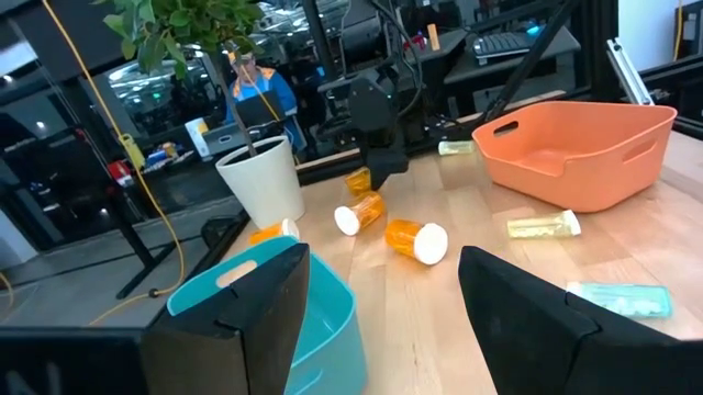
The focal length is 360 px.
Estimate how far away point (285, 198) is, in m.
0.641
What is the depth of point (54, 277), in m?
3.210
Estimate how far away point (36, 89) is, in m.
2.622
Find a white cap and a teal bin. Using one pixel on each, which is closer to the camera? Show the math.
White cap: pixel (431, 247), depth: about 41.6 cm
Teal bin: pixel (327, 369), depth: about 25.2 cm
Comparison: 25.2 < 41.6
Answer: teal bin
